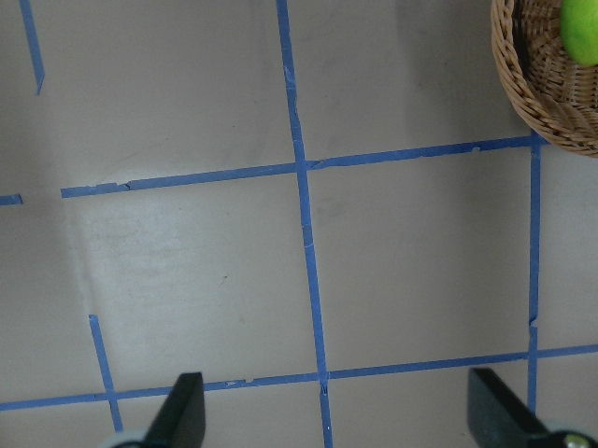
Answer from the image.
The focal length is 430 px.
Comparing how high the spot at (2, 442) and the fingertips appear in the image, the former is lower.
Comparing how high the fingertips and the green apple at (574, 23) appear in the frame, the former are lower.
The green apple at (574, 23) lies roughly 0.359 m from the fingertips.
